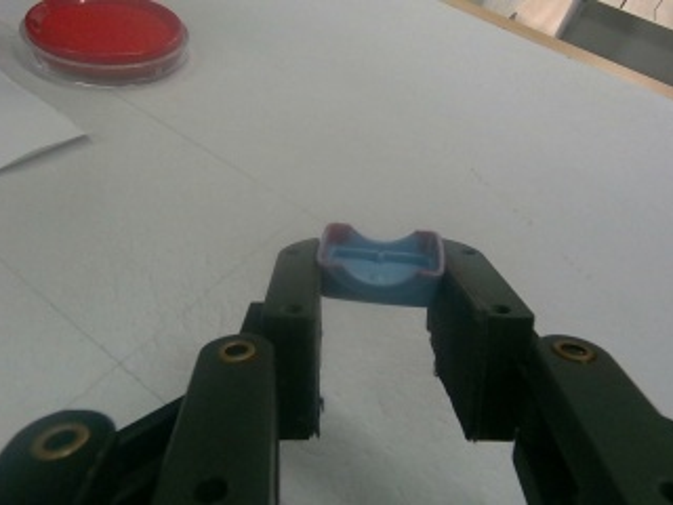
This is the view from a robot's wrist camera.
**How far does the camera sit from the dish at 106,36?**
23.0 cm.

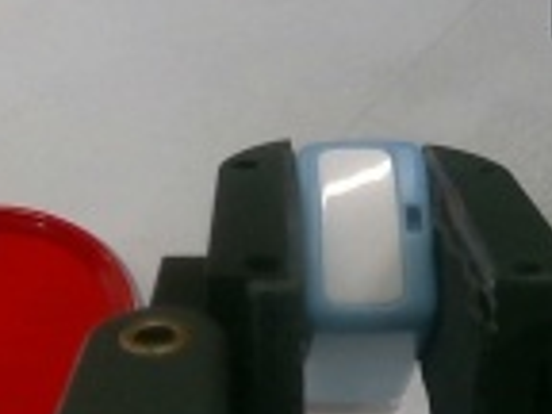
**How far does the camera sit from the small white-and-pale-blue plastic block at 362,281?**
10.2 cm.

